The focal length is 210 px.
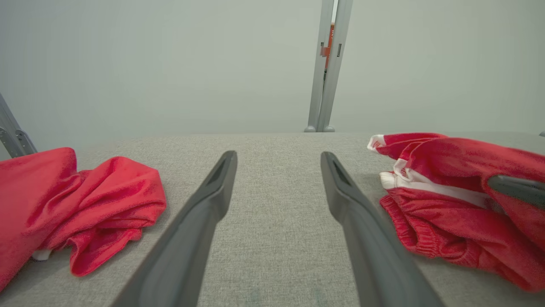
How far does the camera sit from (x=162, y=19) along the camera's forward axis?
0.522 metres

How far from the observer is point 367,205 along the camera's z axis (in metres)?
0.073

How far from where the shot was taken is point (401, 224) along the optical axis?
0.198 meters

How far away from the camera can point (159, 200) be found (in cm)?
20.2

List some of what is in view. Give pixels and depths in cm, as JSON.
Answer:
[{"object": "pale wall", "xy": [170, 64], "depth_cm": 57.8}, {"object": "grey metal post", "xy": [328, 64], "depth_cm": 61.0}, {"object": "grey cloth-covered table", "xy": [276, 238], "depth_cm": 19.8}, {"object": "garment", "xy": [451, 230], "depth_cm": 16.2}]

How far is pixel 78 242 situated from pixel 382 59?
737mm

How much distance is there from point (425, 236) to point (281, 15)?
56.4 centimetres

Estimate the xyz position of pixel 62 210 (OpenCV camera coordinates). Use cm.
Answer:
(-17.3, 5.3, 16.3)

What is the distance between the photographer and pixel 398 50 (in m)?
0.596

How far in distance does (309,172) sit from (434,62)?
2.062 feet

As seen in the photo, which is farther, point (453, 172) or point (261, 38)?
point (261, 38)

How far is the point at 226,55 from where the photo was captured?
576 millimetres

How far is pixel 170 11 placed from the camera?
0.514m

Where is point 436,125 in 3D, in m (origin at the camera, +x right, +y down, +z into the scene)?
(0.589, -0.077, 0.733)

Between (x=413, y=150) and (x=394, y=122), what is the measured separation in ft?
1.995

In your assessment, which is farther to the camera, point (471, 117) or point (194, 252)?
point (471, 117)

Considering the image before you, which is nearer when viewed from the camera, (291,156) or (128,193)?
(128,193)

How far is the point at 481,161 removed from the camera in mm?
150
